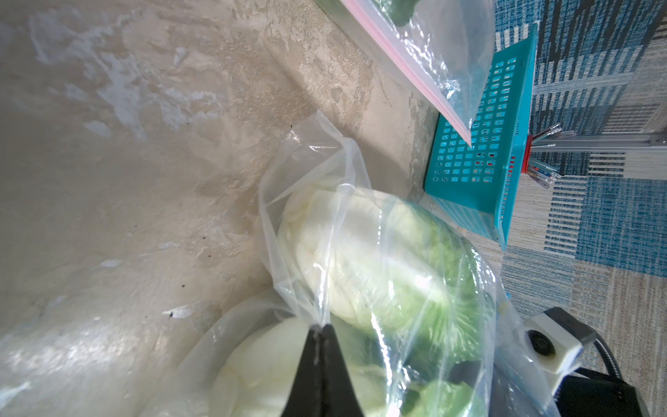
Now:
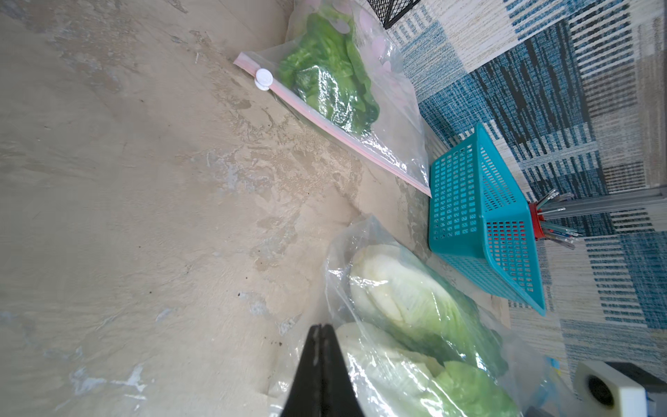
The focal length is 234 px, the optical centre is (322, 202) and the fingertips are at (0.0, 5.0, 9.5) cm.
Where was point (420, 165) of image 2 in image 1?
[466, 91]
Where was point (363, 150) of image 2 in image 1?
[400, 54]
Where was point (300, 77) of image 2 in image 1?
out of view
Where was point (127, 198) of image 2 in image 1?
out of view
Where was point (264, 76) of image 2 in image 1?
out of view
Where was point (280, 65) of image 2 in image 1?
out of view
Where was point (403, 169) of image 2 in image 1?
[446, 95]
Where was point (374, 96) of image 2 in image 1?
out of view
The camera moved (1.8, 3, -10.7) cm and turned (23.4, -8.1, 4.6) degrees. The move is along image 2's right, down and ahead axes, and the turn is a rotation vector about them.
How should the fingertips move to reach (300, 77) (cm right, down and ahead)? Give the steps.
Match in image 1: out of view, so can't triangulate
Depth ≈ 22.1 cm
Right of the camera ≈ -2.1 cm
Down from the camera ≈ -11.1 cm
From the fingertips = (right, down, depth) − fingertips = (-2.1, -11.1, 22.1) − (0.0, 5.0, 9.5) = (-2.1, -16.1, 12.6) cm
Is that point where the fingertips would close? no
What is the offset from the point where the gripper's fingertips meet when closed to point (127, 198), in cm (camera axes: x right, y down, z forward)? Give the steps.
Match in image 1: out of view, so can't triangulate
Depth ≈ 16.8 cm
Right of the camera = (x − centre x) × depth ÷ focal length = (127 − 322) × 16.8 ÷ 234 = -14.0 cm
Down from the camera = (y − centre y) × depth ÷ focal length = (198 − 202) × 16.8 ÷ 234 = -0.3 cm
From the fingertips = (right, down, depth) − fingertips = (-14.0, -0.3, 16.8) − (0.0, 5.0, 9.5) = (-14.0, -5.3, 7.3) cm
Is that point where the fingertips would close? no
